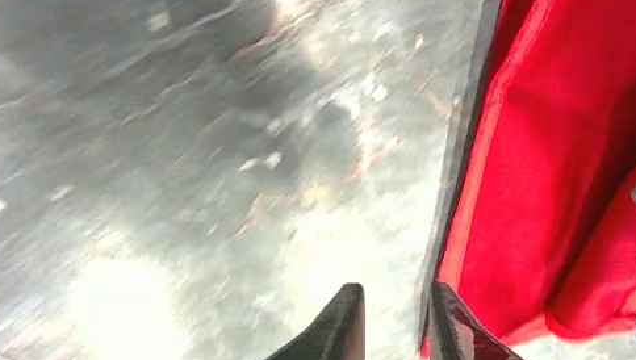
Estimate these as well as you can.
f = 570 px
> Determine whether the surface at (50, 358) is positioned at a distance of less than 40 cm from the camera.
yes
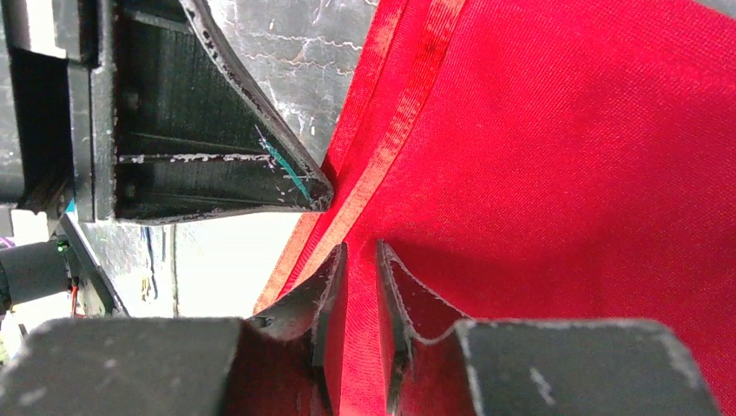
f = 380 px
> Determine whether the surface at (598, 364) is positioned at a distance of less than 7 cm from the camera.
yes
